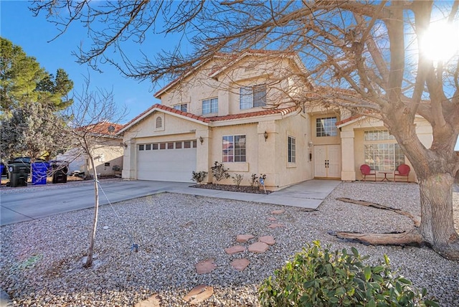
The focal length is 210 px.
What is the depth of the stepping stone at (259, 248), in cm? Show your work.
Endpoints: (248, 246), (268, 248)
Actual size ≈ 38.0 cm
Size in the image = √((268 - 248)² + (248 - 246)²) = 20 px
Distance from the camera = focal length · actual size / size in the image = 210 · 38.0 / 20 = 399.0 cm
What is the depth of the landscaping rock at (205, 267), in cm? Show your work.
Endpoints: (195, 268), (216, 264)
Actual size ≈ 33.6 cm
Size in the image = √((216 - 195)² + (268 - 264)²) = 21 px
Distance from the camera = focal length · actual size / size in the image = 210 · 33.6 / 21 = 336.0 cm
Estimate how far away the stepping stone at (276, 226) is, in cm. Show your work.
Endpoints: (268, 227), (282, 224)
Actual size ≈ 37.2 cm
Size in the image = √((282 - 268)² + (227 - 224)²) = 14 px
Distance from the camera = focal length · actual size / size in the image = 210 · 37.2 / 14 = 558.0 cm
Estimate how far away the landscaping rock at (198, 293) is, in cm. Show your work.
Endpoints: (185, 301), (212, 287)
Actual size ≈ 39.9 cm
Size in the image = √((212 - 185)² + (301 - 287)²) = 30 px
Distance from the camera = focal length · actual size / size in the image = 210 · 39.9 / 30 = 279.3 cm
